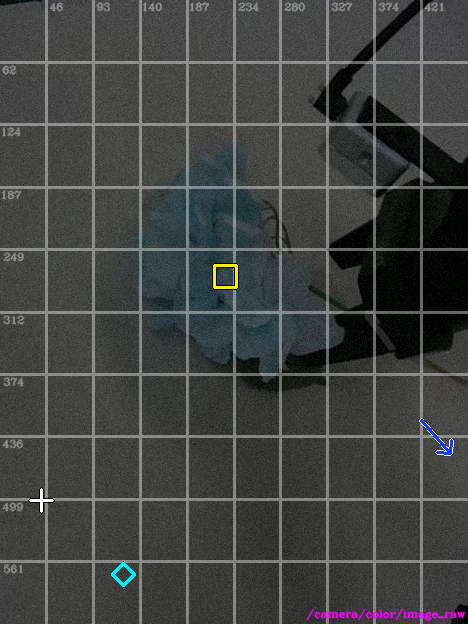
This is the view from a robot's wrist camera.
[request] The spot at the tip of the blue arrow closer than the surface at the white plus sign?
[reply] no
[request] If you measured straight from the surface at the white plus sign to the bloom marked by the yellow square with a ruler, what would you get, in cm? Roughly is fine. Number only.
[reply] 15
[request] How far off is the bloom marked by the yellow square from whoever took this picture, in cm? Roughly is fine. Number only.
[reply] 30
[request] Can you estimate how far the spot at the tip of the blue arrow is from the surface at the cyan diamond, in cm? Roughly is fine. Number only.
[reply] 25
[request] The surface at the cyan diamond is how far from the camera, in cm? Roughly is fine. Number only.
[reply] 29
